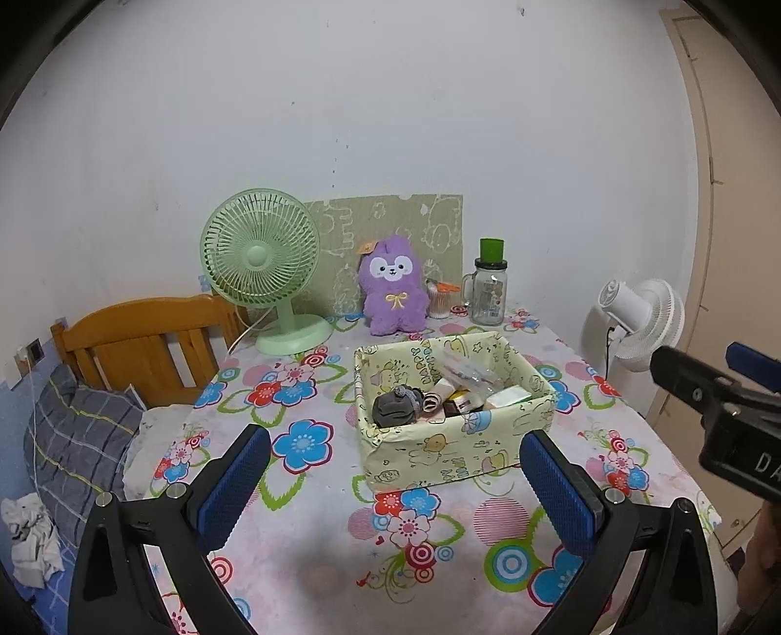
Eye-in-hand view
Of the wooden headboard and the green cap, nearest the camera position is the green cap.
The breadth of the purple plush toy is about 133 mm.
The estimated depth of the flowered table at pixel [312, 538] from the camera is 238 mm.
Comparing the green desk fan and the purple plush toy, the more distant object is the purple plush toy.
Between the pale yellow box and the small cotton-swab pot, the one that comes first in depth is the pale yellow box.
